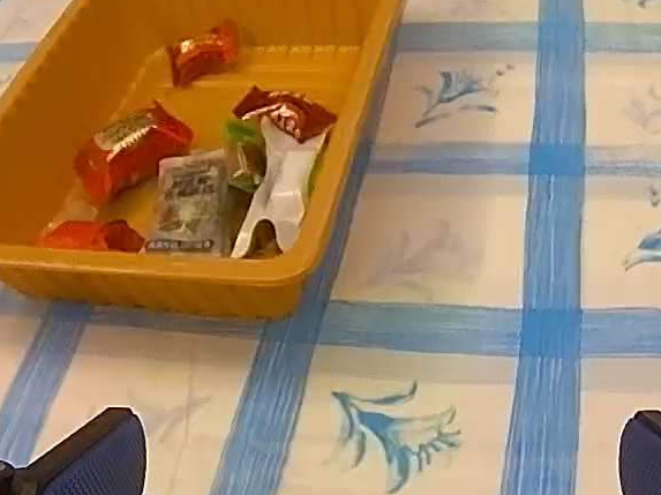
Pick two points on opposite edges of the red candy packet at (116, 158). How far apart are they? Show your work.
Real span ~ 6.5 cm
Opposite edges: (82, 180), (179, 120)
Span in the image = sqrt((179 - 82)**2 + (180 - 120)**2) = 114 px
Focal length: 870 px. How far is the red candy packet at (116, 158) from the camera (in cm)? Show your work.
Depth = focal length * real span / span in the image = 870 * 6.5 / 114 = 49.6 cm
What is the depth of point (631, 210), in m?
0.416
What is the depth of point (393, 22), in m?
0.448
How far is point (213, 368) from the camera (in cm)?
38.3
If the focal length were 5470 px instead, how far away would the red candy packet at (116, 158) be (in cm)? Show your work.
Depth = focal length * real span / span in the image = 5470 * 6.5 / 114 = 311.9 cm
